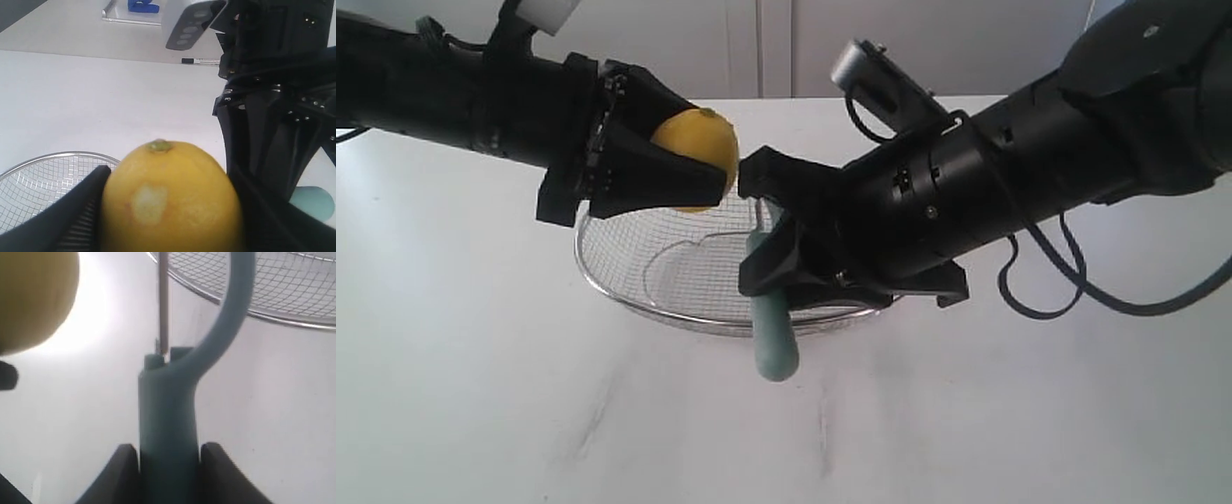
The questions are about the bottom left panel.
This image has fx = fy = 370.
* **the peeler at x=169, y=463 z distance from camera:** 10.2 cm.
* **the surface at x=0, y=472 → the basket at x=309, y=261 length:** 52.0 cm.
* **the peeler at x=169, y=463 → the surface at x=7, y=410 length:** 51.6 cm.
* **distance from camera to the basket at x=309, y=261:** 25.9 cm.
